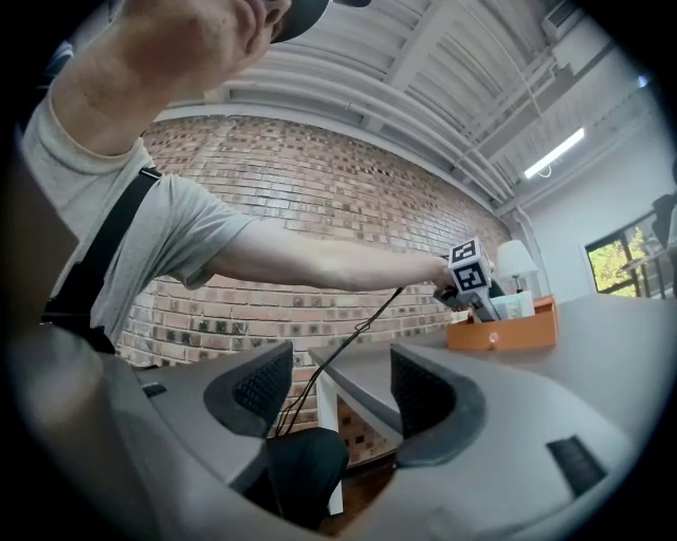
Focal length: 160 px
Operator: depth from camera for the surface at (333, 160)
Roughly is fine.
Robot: 937 mm
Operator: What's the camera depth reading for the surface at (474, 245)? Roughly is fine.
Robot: 258 mm
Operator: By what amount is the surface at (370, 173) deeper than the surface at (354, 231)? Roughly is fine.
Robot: 215 mm
